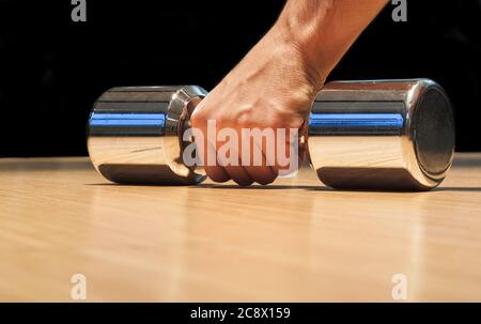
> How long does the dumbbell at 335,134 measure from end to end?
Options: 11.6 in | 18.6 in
11.6 in
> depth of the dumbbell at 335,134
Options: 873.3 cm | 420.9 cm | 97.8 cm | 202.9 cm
97.8 cm
